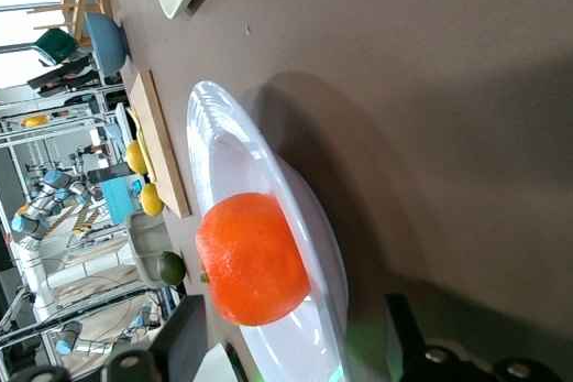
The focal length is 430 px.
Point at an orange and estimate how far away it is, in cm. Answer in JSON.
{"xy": [252, 258], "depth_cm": 20.9}
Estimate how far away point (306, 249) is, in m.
0.153
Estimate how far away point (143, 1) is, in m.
0.554
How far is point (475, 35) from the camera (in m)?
0.111
